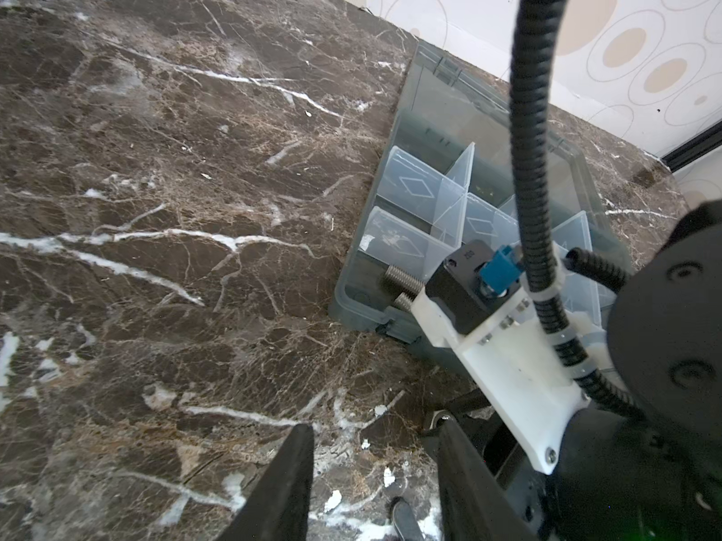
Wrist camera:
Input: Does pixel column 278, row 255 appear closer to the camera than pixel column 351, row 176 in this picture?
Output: Yes.
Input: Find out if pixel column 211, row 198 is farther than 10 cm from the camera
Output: Yes.
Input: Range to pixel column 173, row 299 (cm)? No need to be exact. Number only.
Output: 20
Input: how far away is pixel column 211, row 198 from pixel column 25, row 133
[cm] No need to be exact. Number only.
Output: 12
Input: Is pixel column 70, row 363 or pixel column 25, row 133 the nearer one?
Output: pixel column 70, row 363
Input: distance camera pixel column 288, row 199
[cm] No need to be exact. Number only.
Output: 26
